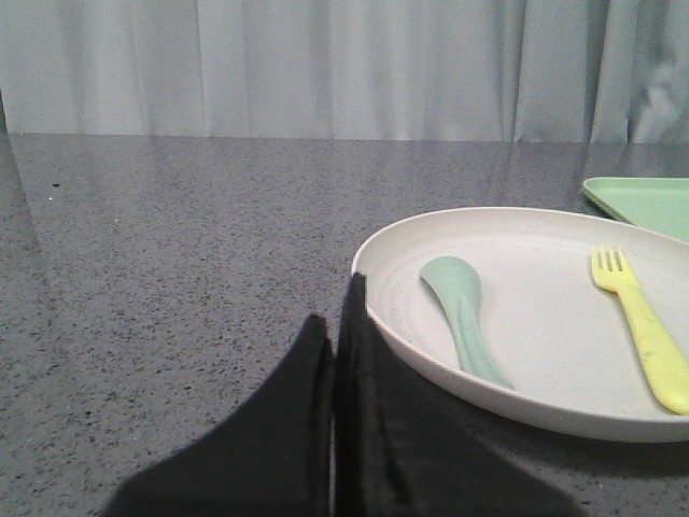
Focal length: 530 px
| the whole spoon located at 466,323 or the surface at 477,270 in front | the whole spoon located at 466,323 |
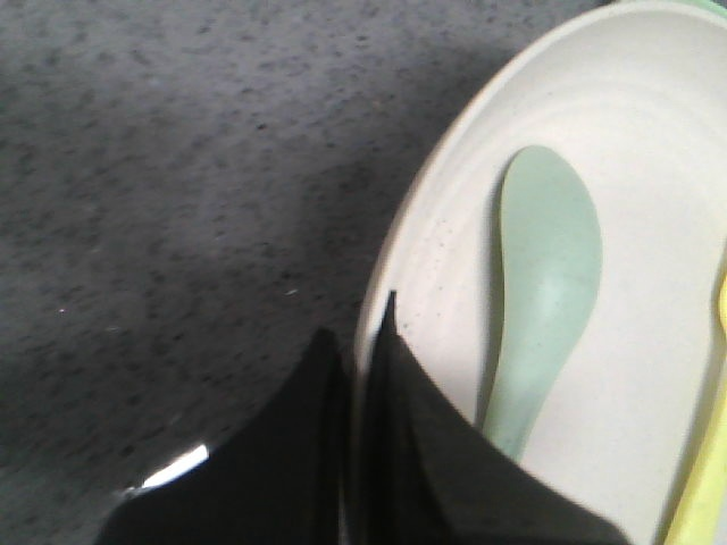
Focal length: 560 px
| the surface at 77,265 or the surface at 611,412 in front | the surface at 77,265 |
